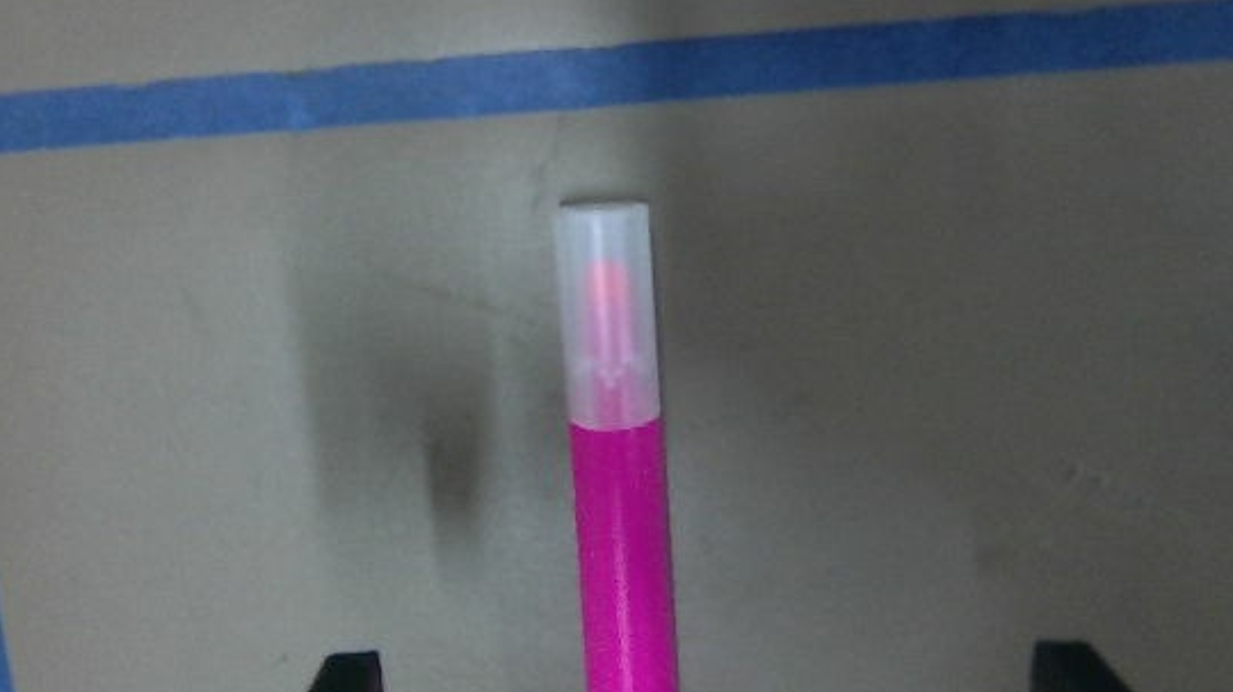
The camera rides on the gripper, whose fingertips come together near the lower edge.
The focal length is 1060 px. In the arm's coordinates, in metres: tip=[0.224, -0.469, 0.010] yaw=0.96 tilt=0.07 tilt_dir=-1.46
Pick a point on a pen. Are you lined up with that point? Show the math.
Pen: at (633, 633)
Going straight down, the gripper lands at: (696, 607)
Gap right in the image ≈ -0.010 m
Gap up in the image ≈ -0.002 m
Image right, in the arm's axes = (cos(yaw), sin(yaw)) = (cos(0.96), sin(0.96)) = (0.574, 0.819)
Image up, in the arm's axes = (-sin(yaw), cos(yaw)) = (-0.819, 0.574)
Move = gap right · image right + gap up · image up = -0.010 · (0.574, 0.819) + (-0.002) · (-0.819, 0.574) = (-0.004, -0.009) m
Target = tip + move = (0.224, -0.469) + (-0.004, -0.009) = (0.220, -0.478) m
Distance to move = √((-0.004)² + (-0.009)²) = 0.010 m
Lined up (within 0.02 m)? 0.010 < 0.02, so yes
